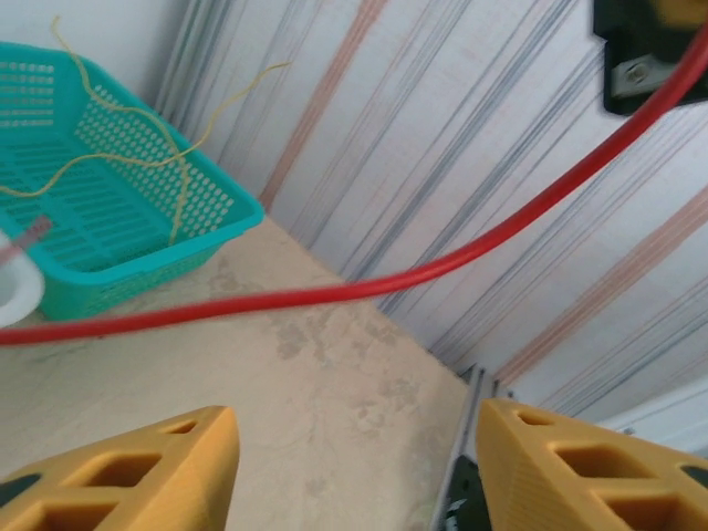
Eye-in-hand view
The spot at column 263, row 414 is at a depth of 44.4 cm.
The estimated depth of the spot at column 462, row 280 from the camera is 70.1 cm.
The depth of the spot at column 273, row 179 is 78.1 cm.
Between the spot at column 162, row 456 and the spot at column 486, row 190, the greater distance from the camera belongs to the spot at column 486, row 190.
Comparing the spot at column 430, row 444 with the spot at column 116, row 467, the nearer to the camera is the spot at column 116, row 467.
